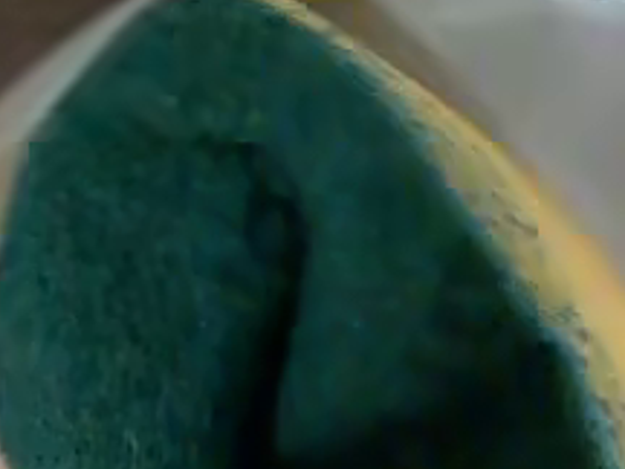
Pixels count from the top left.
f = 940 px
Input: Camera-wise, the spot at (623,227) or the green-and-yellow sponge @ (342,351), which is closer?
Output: the green-and-yellow sponge @ (342,351)
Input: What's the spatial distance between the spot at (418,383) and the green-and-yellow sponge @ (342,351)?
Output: about 0.7 centimeters
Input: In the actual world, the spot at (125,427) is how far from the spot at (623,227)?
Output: about 6.8 centimeters
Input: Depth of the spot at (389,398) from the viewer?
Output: about 7.9 centimeters
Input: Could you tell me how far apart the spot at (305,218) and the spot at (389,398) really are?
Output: about 1.7 centimeters
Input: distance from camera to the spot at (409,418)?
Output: about 7.9 centimeters
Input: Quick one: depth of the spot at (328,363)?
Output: about 8.0 centimeters
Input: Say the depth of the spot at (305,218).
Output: about 8.1 centimeters
